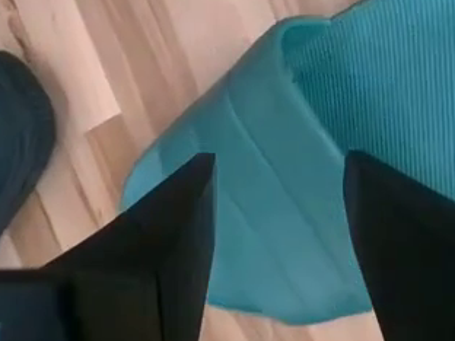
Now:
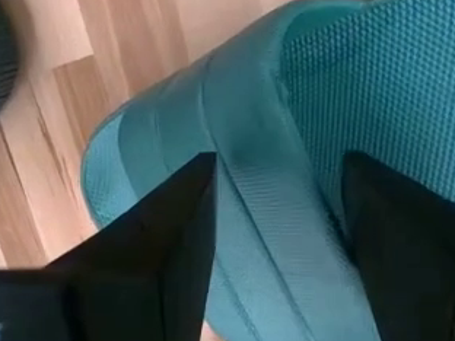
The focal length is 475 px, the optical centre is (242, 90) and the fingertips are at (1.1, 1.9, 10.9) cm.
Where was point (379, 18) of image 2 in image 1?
[345, 29]
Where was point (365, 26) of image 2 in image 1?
[331, 40]
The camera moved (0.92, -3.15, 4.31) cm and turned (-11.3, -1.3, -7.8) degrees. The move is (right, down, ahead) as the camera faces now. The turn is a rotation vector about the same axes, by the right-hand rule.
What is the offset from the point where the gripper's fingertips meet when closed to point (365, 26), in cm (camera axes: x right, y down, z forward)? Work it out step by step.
Same point in image 1: (331, 40)
Lens distortion: small
Corrected for the turn = (331, 40) rotated by (11.3, 1.3, 7.8) degrees = (359, -44)
Shift in y = -44 - 26 = -70 px
Pixels from centre = -44 - 90 = -134 px
Depth = (focal length · move down - pixels from centre · move ahead) / shift = (475 · (-3.15) - (-134) · 4.31) / (-70) = (-1496.25 - (-577.54)) / (-70) = -918.71 / (-70) = 13.1 cm
Right of the camera = (x - centre x) · depth / focal length = (365 - 242) · 13.1 / 475 = 3.4 cm
Down from the camera = (y - centre y) · depth / focal length = (26 - 90) · 13.1 / 475 = -1.8 cm
Offset = (right, down, depth) - fingertips = (3.4, -1.8, 13.1) - (1.1, 1.9, 10.9) = (2.3, -3.7, 2.2) cm
If I closed now, would that point be between the fingertips? no
